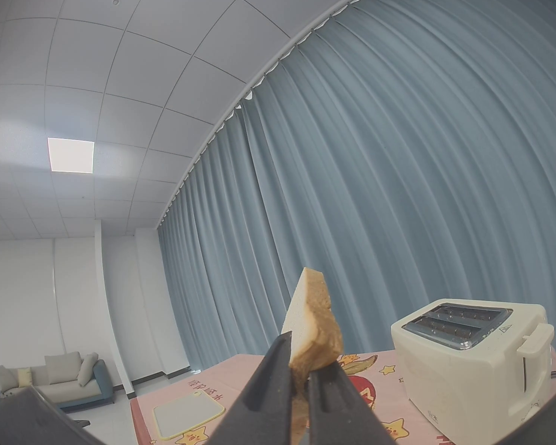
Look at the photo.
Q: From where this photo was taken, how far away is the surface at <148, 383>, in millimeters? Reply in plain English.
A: The surface at <148, 383> has a depth from the camera of 2445 millimeters.
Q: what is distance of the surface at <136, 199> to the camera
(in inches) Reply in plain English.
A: From the viewpoint of this photo, the surface at <136, 199> is 109.8 inches away.
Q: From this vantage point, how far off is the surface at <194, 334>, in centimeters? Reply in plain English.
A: The camera is separated from the surface at <194, 334> by 261.1 centimeters.
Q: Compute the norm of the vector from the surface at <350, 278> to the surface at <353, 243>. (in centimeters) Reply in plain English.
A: The real-world distance between the surface at <350, 278> and the surface at <353, 243> is approximately 20.2 centimeters.
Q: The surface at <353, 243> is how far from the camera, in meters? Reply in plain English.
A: The surface at <353, 243> sits 1.030 meters from the camera.
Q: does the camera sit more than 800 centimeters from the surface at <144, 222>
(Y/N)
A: N
